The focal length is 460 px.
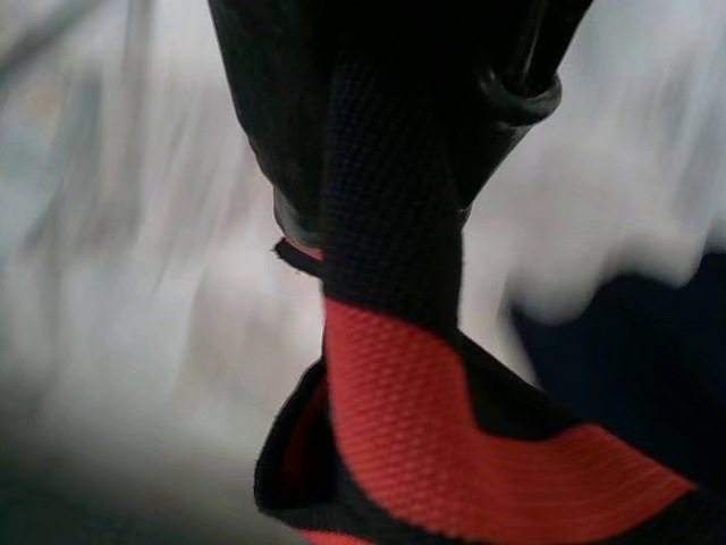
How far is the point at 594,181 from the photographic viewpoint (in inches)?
43.58

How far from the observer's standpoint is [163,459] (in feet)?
2.68

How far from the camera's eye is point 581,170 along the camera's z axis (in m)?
1.11

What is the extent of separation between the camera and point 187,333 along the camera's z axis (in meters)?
0.82

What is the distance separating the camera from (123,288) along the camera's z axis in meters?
0.82

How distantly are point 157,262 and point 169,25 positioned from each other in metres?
0.47

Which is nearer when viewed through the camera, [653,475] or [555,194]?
[653,475]

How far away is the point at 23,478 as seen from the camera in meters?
0.80

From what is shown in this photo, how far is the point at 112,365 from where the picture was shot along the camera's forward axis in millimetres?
817

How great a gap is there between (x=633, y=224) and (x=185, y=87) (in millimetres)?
1043

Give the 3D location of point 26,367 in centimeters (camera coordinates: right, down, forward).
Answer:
(-59.5, 17.7, 80.8)

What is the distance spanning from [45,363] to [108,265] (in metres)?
0.20

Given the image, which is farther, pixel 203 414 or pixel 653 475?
pixel 203 414

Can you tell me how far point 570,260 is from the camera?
3.250 feet

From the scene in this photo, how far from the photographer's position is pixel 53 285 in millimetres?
807

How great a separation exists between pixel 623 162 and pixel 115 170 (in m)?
1.15

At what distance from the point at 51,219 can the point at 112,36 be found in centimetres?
36.1

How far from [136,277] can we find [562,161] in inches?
38.09

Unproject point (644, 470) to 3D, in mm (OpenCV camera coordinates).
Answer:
(37, 27, 60)

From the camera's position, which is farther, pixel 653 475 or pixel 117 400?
pixel 117 400

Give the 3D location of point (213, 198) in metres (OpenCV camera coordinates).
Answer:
(-0.284, -0.131, 0.870)
